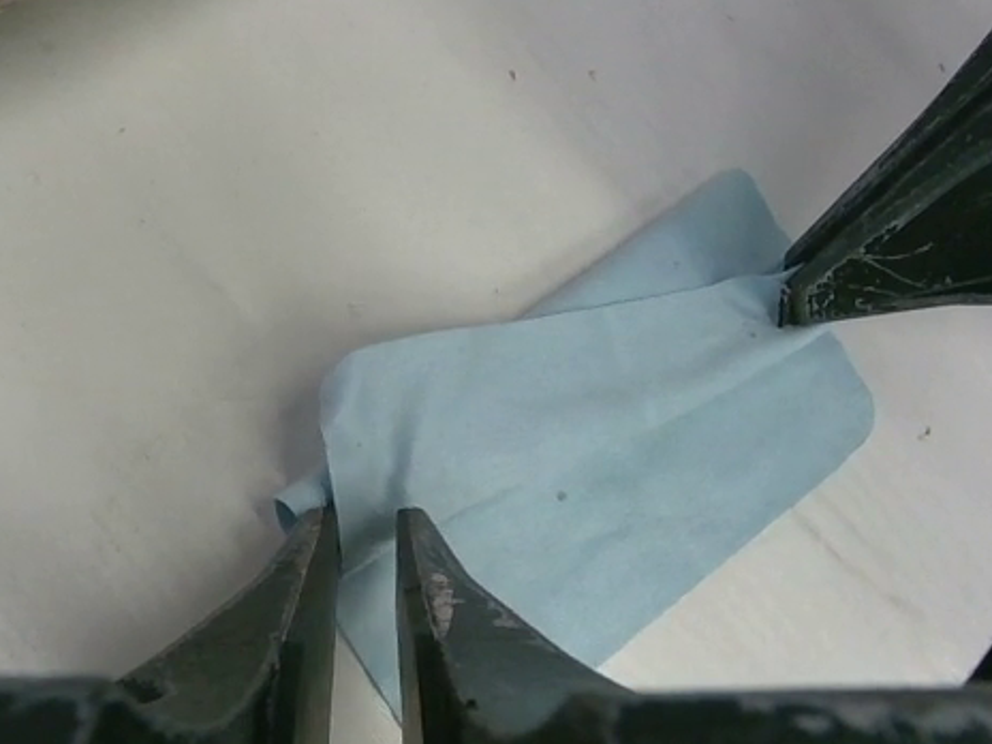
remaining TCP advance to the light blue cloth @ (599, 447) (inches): 1
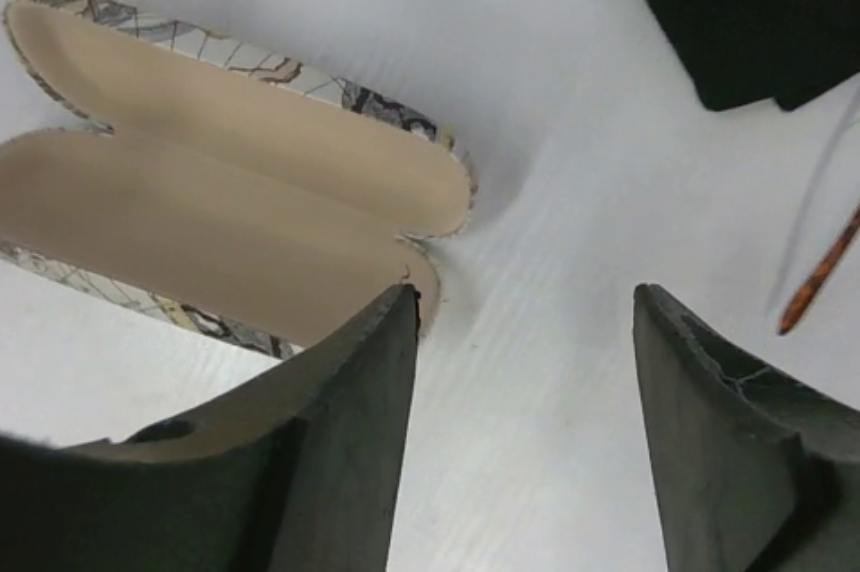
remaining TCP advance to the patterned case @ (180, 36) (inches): 4
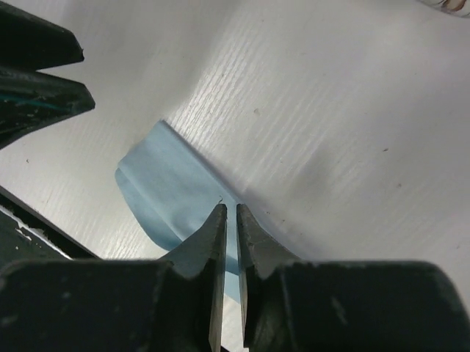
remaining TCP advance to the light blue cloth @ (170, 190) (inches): 1
